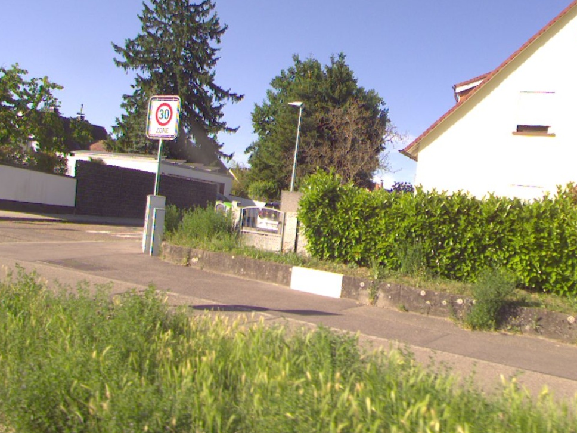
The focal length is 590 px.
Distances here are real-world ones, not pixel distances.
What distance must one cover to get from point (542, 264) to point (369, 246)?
2.84m

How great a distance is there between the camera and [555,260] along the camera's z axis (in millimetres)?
8367

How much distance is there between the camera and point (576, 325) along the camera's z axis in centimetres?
735

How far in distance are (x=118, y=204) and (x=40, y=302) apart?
1833cm

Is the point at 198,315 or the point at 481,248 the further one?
the point at 481,248

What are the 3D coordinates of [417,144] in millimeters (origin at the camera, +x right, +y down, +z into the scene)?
(3925, -2098, 17628)

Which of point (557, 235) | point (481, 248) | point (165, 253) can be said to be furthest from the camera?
point (165, 253)

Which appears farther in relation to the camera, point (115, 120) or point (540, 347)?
point (115, 120)

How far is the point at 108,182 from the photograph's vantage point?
23.2 metres

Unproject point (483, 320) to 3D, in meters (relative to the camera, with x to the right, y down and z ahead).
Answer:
(2.72, 1.39, 7.94)

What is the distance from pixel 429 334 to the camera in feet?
23.6

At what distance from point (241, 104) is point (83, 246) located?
46360 mm

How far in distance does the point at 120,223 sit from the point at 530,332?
1807 cm

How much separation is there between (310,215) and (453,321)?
3.27 metres

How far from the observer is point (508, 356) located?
627cm

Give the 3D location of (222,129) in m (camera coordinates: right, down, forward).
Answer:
(-6.50, -8.38, 60.20)

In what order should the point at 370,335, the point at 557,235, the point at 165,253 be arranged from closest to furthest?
the point at 370,335 → the point at 557,235 → the point at 165,253

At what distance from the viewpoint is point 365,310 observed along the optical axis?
8.60 meters

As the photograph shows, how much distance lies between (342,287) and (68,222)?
45.6ft

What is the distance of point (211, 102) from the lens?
53371 millimetres

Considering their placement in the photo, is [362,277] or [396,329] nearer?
[396,329]

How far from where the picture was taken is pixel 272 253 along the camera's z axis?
10.8m

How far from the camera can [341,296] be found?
938 centimetres
